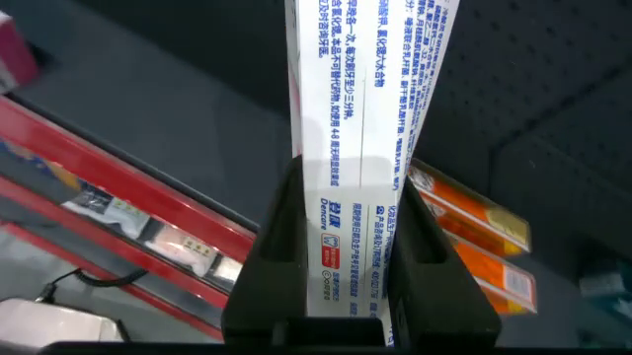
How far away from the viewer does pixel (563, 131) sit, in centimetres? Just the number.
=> 42.9
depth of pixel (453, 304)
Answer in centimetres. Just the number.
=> 7.0
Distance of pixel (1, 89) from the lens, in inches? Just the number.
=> 11.2
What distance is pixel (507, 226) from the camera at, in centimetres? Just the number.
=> 27.9
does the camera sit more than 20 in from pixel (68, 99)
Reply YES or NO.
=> NO
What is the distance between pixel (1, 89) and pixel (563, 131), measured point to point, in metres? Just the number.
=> 0.629
